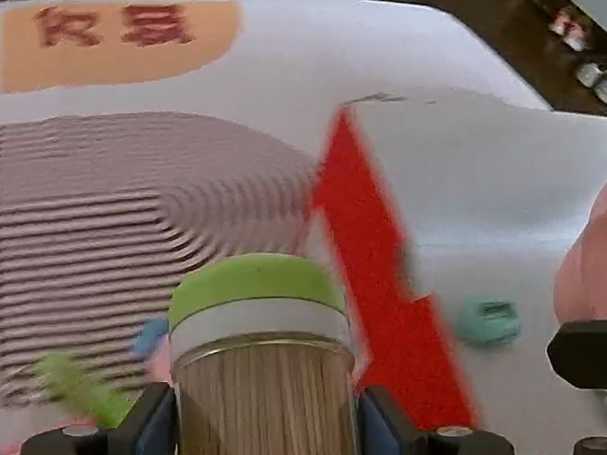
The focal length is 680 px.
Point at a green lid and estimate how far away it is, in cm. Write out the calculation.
Position in the image: (246, 277)
Endpoints: (173, 294), (331, 279)
Size in pixels = √((331 − 173)² + (294 − 279)²) = 159 px
Actual size ≈ 3.7 cm
Depth = focal length × actual size ÷ size in pixels = 680 × 3.7 ÷ 159 = 15.8 cm
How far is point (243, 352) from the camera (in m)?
0.141
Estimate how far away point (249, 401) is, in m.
0.135
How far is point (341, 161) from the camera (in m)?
0.335
